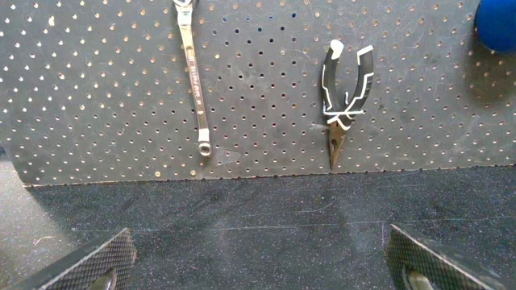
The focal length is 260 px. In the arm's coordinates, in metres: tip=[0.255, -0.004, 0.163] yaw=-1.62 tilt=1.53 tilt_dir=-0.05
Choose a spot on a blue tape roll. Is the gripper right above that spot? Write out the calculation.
Blue tape roll: at (496, 23)
Where the gripper would land: below the image
Error right in the image ≈ 0.248 m
Error up in the image ≈ 0.255 m
Image right, in the arm's axes = (cos(yaw), sin(yaw)) = (cos(-1.62), sin(-1.62)) = (-0.049, -0.999)
Image up, in the arm's axes = (-sin(yaw), cos(yaw)) = (0.999, -0.049)
Move = error right * image right + error up * image up = 0.248 * (-0.049, -0.999) + 0.255 * (0.999, -0.049) = (0.243, -0.260) m
New position = tip + move = (0.255, -0.004) + (0.243, -0.260) = (0.498, -0.264) m
Distance to move = sqrt(0.243^2 + (-0.260)^2) = 0.356 m
Lined up (within 0.02 m)? 0.356 >= 0.02, so no
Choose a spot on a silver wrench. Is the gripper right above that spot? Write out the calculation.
Silver wrench: at (193, 76)
Where the gripper would land: below the image
Error right in the image ≈ -0.083 m
Error up in the image ≈ 0.234 m
Image right, in the arm's axes = (cos(yaw), sin(yaw)) = (cos(-1.62), sin(-1.62)) = (-0.049, -0.999)
Image up, in the arm's axes = (-sin(yaw), cos(yaw)) = (0.999, -0.049)
Move = error right * image right + error up * image up = -0.083 * (-0.049, -0.999) + 0.234 * (0.999, -0.049) = (0.238, 0.071) m
New position = tip + move = (0.255, -0.004) + (0.238, 0.071) = (0.493, 0.067) m
Distance to move = sqrt(0.238^2 + 0.071^2) = 0.248 m
Lined up (within 0.02 m)? 0.248 >= 0.02, so no
